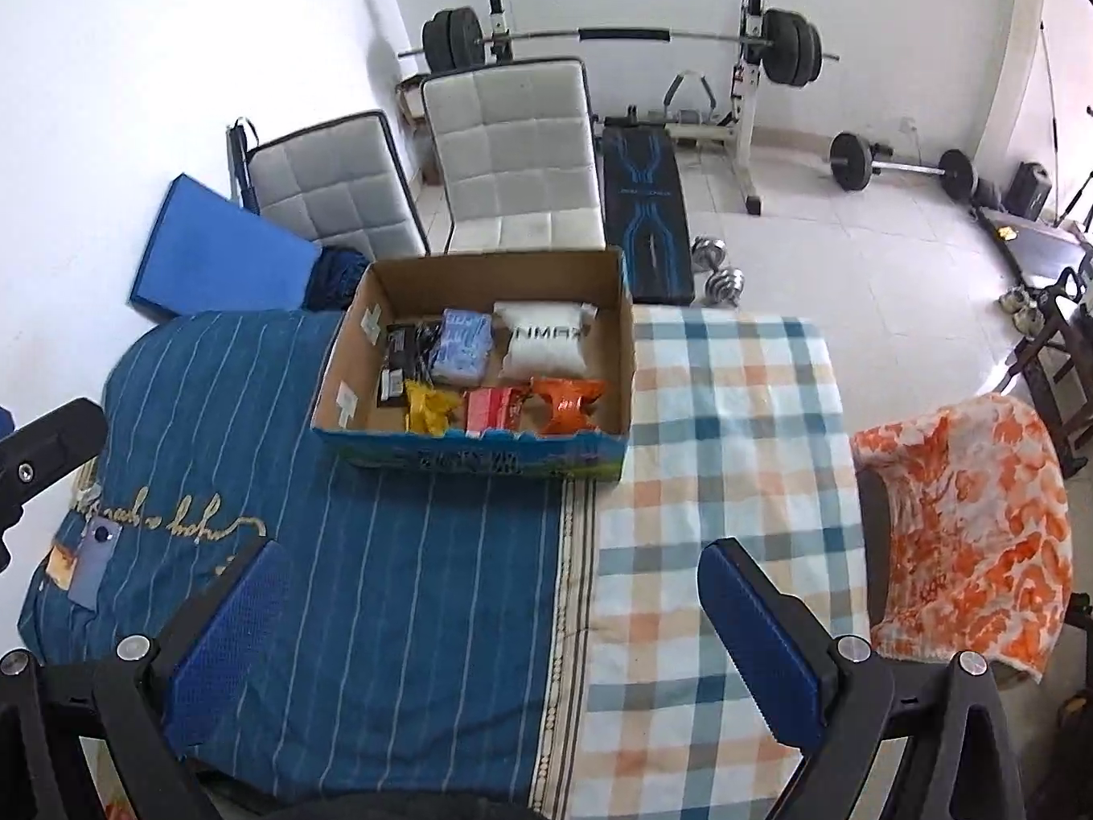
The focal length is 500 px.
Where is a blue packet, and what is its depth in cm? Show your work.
Pixel: (462, 342)
Edge pixels: (437, 343), (489, 353)
Span in the image = sqrt((489 - 437)^2 + (353 - 343)^2) = 53 px
Actual span: about 6.4 cm
Distance from the camera = focal length * actual span / span in the image = 500 * 6.4 / 53 = 60.4 cm
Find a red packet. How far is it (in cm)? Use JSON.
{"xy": [492, 410], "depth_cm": 54.4}
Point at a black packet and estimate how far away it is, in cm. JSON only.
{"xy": [401, 352], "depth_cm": 61.8}
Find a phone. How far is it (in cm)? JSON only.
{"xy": [98, 554], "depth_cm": 55.4}
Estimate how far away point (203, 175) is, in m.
0.867
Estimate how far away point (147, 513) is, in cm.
58.1
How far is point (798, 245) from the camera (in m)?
1.523
